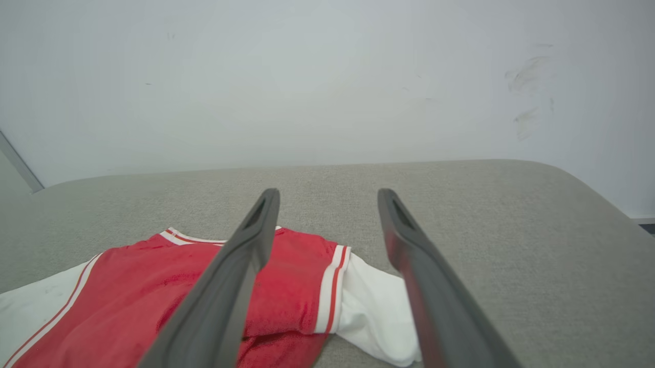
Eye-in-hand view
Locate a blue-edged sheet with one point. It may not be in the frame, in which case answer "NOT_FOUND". NOT_FOUND
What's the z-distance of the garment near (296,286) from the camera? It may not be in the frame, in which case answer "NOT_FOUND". 19.5 centimeters.
